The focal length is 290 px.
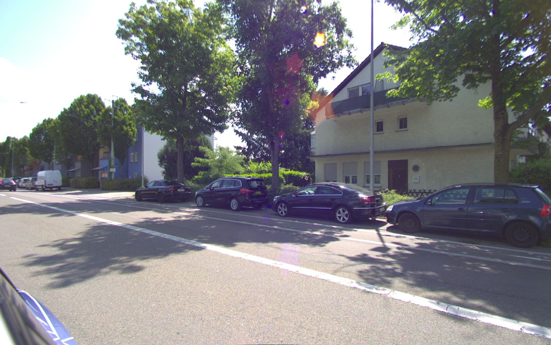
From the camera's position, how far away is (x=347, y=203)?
9930 millimetres

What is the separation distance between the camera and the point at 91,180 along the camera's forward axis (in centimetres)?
3984

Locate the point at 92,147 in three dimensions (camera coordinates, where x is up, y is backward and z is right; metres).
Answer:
(3.24, -40.56, -25.35)

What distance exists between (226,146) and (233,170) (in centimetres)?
230

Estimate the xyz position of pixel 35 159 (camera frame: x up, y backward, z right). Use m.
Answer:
(2.38, -60.93, -50.14)

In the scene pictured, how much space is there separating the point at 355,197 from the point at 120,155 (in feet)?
110

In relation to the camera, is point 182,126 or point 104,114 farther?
point 104,114

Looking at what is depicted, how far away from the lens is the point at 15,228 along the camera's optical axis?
8366mm

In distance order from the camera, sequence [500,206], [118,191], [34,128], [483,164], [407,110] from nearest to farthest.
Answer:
[500,206], [483,164], [407,110], [118,191], [34,128]

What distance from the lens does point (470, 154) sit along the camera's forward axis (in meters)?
15.5

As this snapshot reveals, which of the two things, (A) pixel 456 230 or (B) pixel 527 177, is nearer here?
(A) pixel 456 230

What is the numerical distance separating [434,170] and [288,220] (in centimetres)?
1088

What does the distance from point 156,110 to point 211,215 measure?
12.6 m

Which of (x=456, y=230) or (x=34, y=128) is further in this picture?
(x=34, y=128)

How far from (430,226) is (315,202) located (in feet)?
12.7

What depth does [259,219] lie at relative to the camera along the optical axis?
1131cm

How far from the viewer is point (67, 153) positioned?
41.3 meters

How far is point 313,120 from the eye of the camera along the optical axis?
2466 cm

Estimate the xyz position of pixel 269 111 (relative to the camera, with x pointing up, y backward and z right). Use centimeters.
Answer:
(298, -1461, -7)

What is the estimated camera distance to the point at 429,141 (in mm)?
17116

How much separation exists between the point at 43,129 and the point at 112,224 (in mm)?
60284

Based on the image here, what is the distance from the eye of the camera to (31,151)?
54.2m

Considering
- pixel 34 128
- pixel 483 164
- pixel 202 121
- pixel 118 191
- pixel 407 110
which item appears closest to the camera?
pixel 483 164
